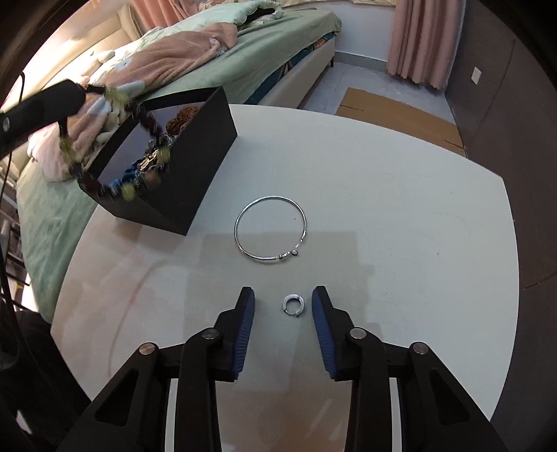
Q1. distance camera the spot at (172, 188)
A1. Depth: 127 mm.

Q2. So how far away from us is the box seen at (195, 167) in this picture?
A2. Estimated at 144 mm.

Q3. the depth at the white table seen at (400, 243)?
A3. The camera is 131 mm from the white table seen at (400, 243).

Q4. I'm checking: the spot at (272, 92) further than 1000 mm from the camera? (yes/no)
A4. no

Q5. Guess how far the spot at (290, 179) is from the lens.
A5. Its depth is about 163 mm.

Q6. is the spot at (279, 88) nearer to camera compared to the spot at (238, 145)
(yes/no)
A6. no

